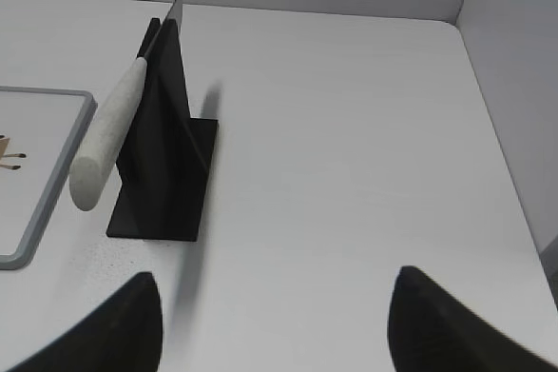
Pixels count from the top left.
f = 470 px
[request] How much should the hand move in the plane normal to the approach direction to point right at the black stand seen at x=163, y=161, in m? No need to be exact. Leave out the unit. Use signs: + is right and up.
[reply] (-0.09, -0.05)
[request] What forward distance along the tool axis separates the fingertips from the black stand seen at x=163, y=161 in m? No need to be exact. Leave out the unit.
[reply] 0.28
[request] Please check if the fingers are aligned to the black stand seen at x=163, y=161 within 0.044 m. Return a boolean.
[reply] false
